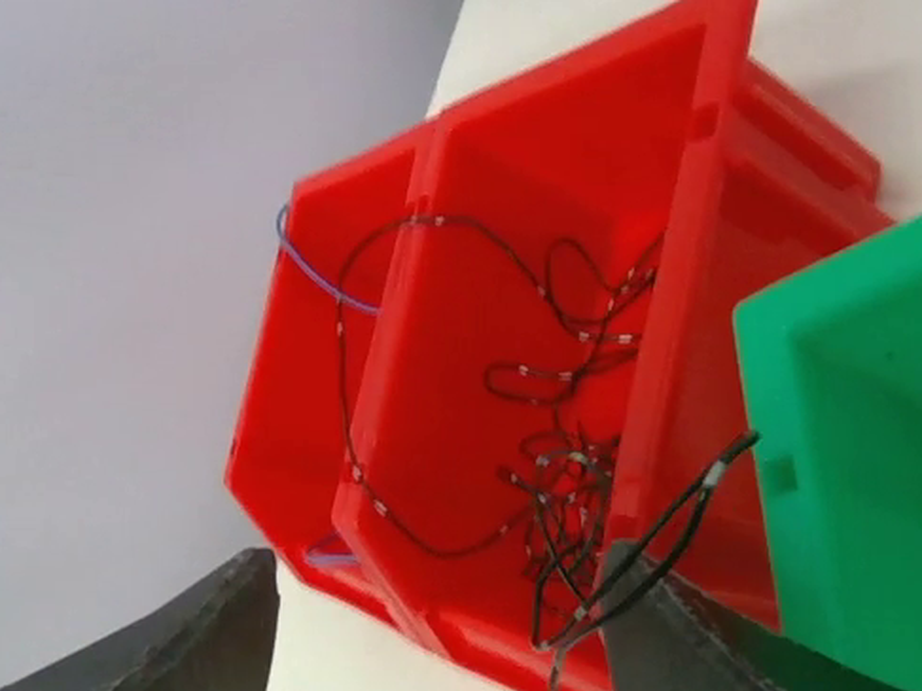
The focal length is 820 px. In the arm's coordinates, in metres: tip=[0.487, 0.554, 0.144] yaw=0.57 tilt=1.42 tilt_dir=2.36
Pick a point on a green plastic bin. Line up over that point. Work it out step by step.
Green plastic bin: at (904, 341)
Spot straight below the gripper: (792, 623)
Offset right in the image ~ 0.068 m
Offset up in the image ~ 0.029 m
Image right, in the arm's axes = (cos(yaw), sin(yaw)) = (cos(0.57), sin(0.57)) = (0.842, 0.540)
Image up, in the arm's axes = (-sin(yaw), cos(yaw)) = (-0.540, 0.842)
Move = offset right * image right + offset up * image up = 0.068 * (0.842, 0.540) + 0.029 * (-0.540, 0.842) = (0.042, 0.061) m
Target = tip + move = (0.487, 0.554) + (0.042, 0.061) = (0.529, 0.615) m
Length of the move = sqrt(0.042**2 + 0.061**2) = 0.074 m
Lined up to begin with (within 0.02 m)? 0.074 >= 0.02, so no
